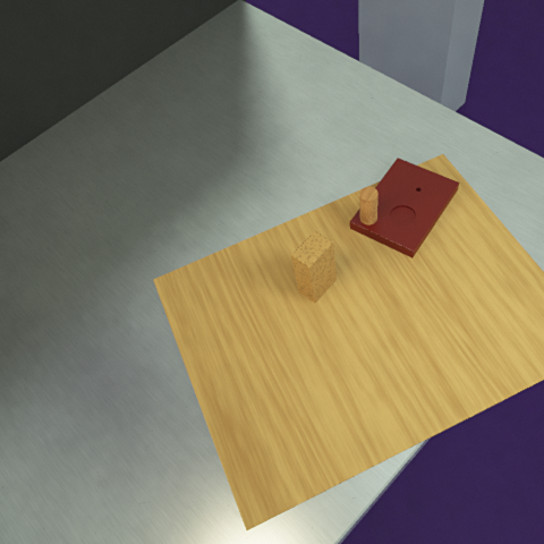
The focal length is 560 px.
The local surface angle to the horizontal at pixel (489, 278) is 0°.
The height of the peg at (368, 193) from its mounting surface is 1.9 in.
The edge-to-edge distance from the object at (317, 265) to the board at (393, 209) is 2.7 in.
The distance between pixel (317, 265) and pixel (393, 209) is 6.1 in.
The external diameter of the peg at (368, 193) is 0.8 in.
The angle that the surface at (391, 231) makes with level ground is 0°.
